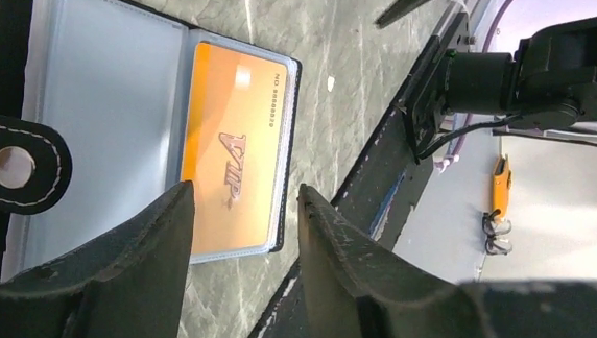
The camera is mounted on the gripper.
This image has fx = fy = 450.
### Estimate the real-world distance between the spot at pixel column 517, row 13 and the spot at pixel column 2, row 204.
About 745 mm.

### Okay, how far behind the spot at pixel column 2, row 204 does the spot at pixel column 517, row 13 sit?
About 582 mm.

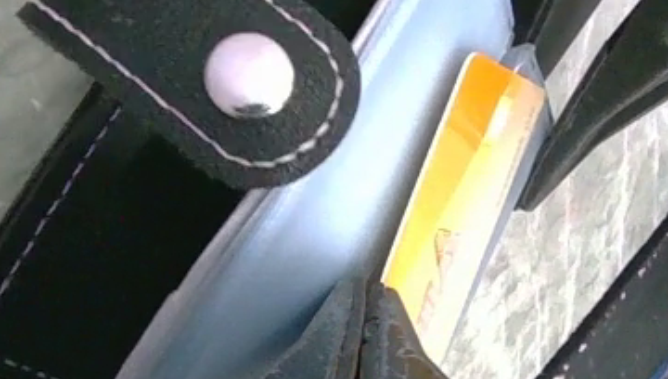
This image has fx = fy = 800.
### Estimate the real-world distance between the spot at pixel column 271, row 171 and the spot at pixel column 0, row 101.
About 74 mm.

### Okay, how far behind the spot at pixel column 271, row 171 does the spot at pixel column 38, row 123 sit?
About 56 mm.

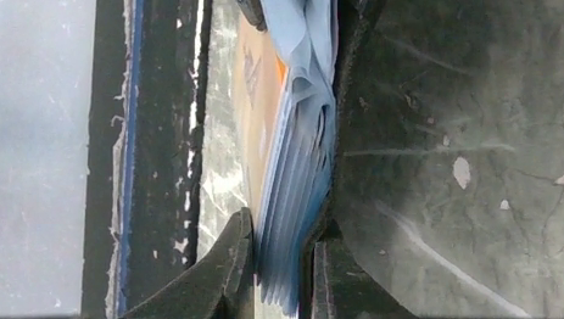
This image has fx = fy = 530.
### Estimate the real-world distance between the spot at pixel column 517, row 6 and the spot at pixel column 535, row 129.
About 33 mm.

